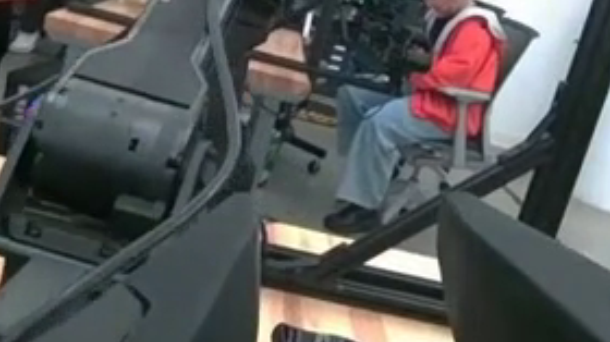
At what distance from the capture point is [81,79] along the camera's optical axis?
30.9 centimetres

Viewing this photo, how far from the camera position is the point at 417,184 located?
131.55 inches

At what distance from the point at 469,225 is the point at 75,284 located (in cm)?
20.5

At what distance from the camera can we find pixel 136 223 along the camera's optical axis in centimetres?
29.0

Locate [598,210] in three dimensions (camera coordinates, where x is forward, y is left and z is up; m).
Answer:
(3.935, -1.606, -0.210)

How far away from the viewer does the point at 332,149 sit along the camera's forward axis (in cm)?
363.1

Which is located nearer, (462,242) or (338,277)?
(462,242)

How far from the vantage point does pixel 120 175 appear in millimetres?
293

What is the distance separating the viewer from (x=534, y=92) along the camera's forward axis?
4.267 metres

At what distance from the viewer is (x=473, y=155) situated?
2.852m

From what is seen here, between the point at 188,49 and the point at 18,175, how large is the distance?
0.102 metres

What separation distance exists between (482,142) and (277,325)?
233.3 centimetres

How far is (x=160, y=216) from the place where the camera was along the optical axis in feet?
0.949

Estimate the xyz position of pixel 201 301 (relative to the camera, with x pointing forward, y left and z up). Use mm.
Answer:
(71, 10, -13)

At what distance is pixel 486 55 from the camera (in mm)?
2705

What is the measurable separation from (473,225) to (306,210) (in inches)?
123.02

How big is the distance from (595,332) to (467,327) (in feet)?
0.100

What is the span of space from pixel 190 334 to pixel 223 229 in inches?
1.10

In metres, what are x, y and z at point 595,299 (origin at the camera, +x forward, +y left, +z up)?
(0.073, -0.029, -0.013)
